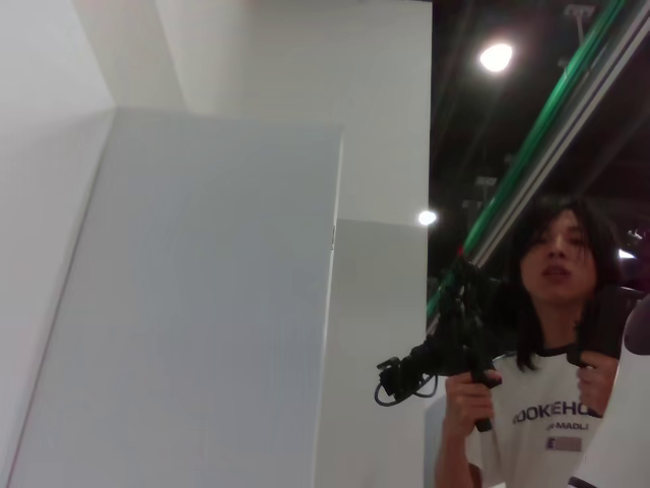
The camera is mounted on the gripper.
Find the depth of pixel x=529, y=180. Roughly is fine.
Approximately 3.2 m
Checking: how far is pixel x=564, y=233 from pixel x=322, y=334? Roughly is fine.
Approximately 0.5 m
Check if pixel x=523, y=102 is closer to camera than pixel x=322, y=334.
No
Compute the depth of pixel x=413, y=412 in camera coordinates. Roughly is fine.
Approximately 2.0 m
Which is nearer in depth, pixel x=122, y=87 or pixel x=228, y=157?
Pixel x=228, y=157
